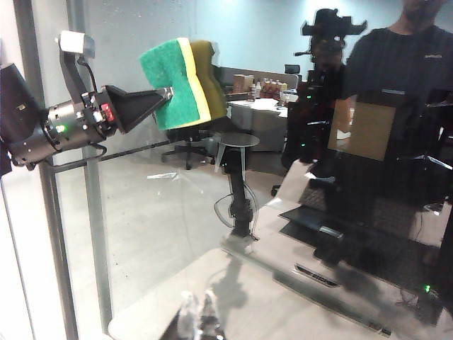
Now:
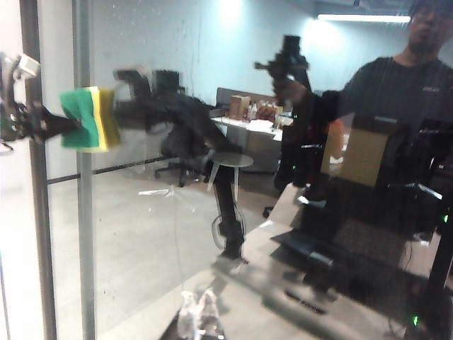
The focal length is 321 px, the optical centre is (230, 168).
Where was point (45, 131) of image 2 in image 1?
moved
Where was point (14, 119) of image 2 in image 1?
moved
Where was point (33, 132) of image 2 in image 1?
moved
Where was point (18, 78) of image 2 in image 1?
moved
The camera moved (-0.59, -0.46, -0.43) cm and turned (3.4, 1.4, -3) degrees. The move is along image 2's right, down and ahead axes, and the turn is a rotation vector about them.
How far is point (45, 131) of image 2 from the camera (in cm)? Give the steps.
In image 1: it moved, so can't triangulate
Estimated depth ~ 49.4 cm
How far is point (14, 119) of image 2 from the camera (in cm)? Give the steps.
In image 1: it moved, so can't triangulate
Estimated depth ~ 46.5 cm
